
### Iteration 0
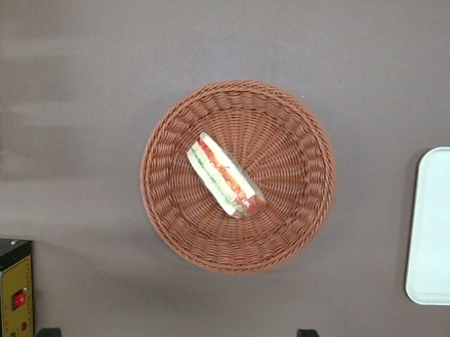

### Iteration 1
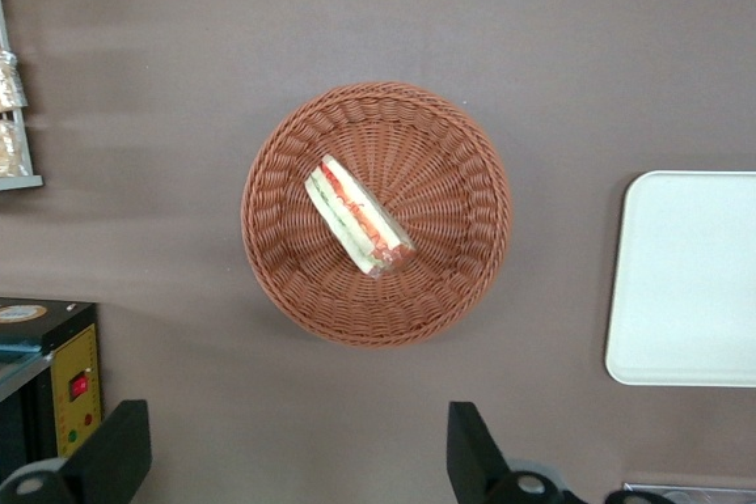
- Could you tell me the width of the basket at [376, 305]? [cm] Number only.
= 29.1
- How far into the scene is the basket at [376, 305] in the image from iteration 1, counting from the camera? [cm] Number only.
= 61.4
